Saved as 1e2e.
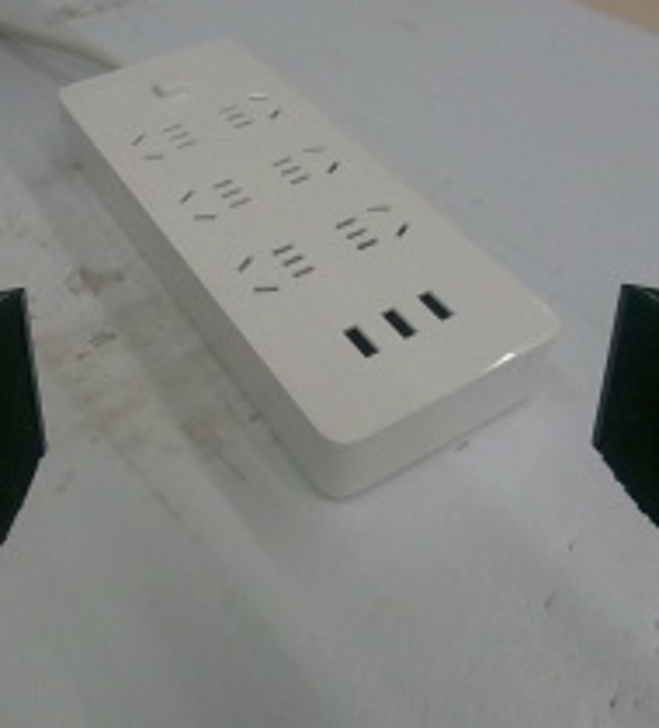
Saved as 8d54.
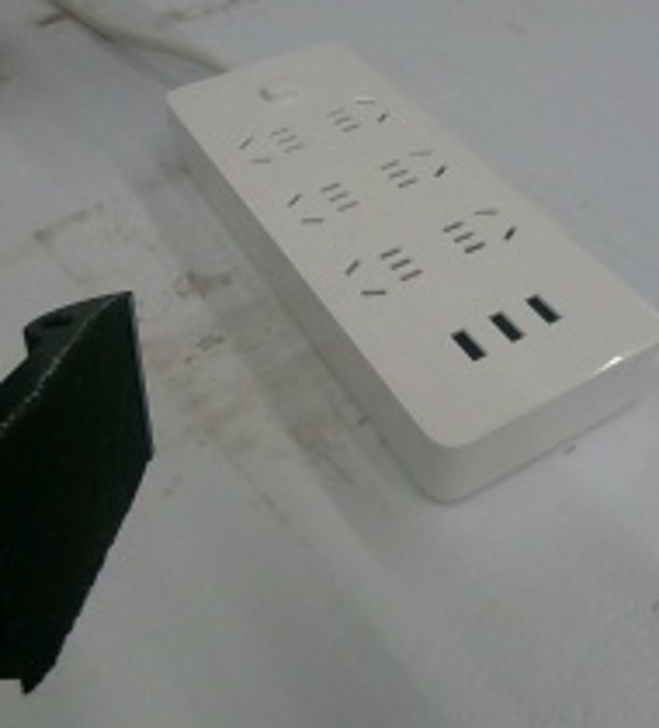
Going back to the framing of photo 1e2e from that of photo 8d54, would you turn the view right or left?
Right.
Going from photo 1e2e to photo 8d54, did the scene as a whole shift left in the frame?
No.
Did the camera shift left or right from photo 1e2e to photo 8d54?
Left.
